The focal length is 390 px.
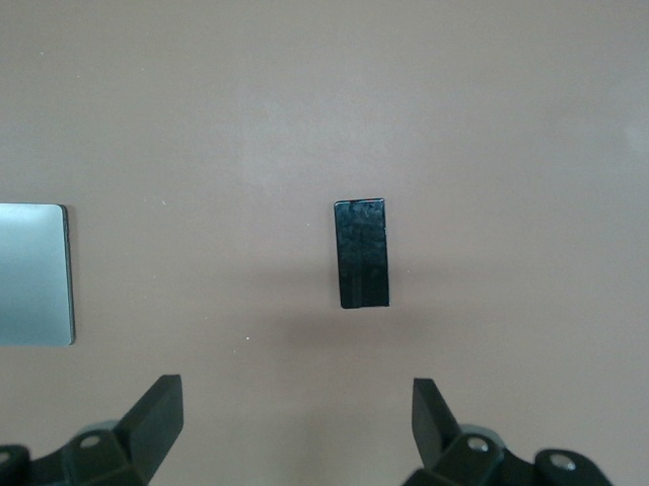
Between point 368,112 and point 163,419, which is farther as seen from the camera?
point 368,112

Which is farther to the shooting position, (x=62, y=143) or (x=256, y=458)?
(x=256, y=458)

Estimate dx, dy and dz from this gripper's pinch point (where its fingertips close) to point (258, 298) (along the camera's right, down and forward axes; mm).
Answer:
(-91, 20, 417)

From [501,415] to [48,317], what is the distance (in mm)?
703

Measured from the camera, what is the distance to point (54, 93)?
0.547 metres

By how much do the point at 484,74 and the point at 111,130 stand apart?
530 mm

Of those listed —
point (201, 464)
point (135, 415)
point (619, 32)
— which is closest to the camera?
point (135, 415)

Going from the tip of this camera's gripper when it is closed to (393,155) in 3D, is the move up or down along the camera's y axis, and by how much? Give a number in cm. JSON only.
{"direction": "up", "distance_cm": 18.6}

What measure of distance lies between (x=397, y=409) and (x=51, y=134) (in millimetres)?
650

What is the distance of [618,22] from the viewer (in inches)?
20.96

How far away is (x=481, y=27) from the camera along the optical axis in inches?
21.01

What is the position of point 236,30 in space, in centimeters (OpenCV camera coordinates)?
(-12.4, -29.4, 53.5)

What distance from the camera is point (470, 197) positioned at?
1.844 feet

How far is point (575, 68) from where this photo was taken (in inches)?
21.25

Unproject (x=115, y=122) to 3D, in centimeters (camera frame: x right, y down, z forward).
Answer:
(-30.0, -17.4, 55.1)

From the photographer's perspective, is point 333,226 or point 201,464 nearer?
point 333,226

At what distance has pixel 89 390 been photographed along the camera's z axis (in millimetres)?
600

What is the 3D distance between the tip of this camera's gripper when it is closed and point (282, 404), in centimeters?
47.8

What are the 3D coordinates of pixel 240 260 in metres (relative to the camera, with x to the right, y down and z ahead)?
(-0.126, 0.024, 0.574)

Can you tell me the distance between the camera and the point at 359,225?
55.9 cm

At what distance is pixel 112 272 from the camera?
0.577 metres

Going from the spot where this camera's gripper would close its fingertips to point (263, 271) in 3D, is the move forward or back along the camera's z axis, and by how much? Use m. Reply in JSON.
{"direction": "forward", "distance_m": 0.412}

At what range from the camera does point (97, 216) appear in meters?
0.567

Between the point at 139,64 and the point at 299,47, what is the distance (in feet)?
0.736

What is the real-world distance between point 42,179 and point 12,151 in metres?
0.056

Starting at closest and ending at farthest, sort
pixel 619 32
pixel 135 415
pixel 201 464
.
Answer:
pixel 135 415 → pixel 619 32 → pixel 201 464

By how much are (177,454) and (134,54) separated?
23.63 inches
